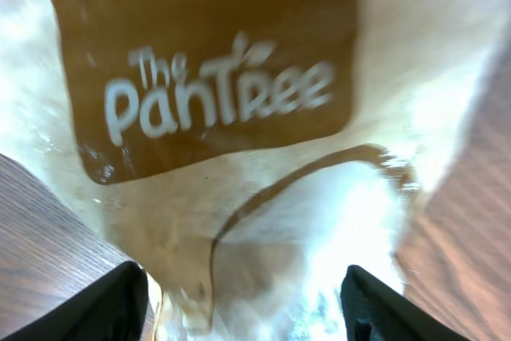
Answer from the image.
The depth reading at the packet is 10.8 centimeters.
